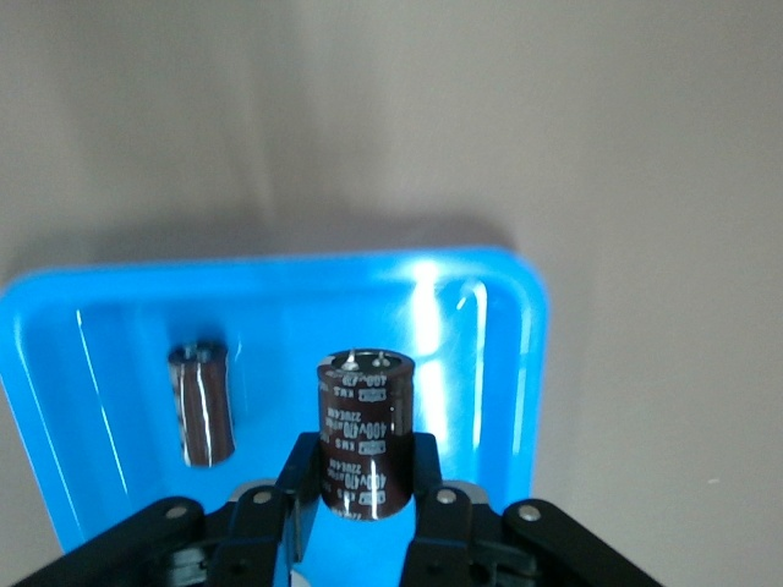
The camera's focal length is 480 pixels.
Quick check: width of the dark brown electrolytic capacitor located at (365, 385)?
27 millimetres
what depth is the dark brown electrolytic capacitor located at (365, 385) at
130 millimetres
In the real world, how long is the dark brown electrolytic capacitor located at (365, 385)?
49 millimetres
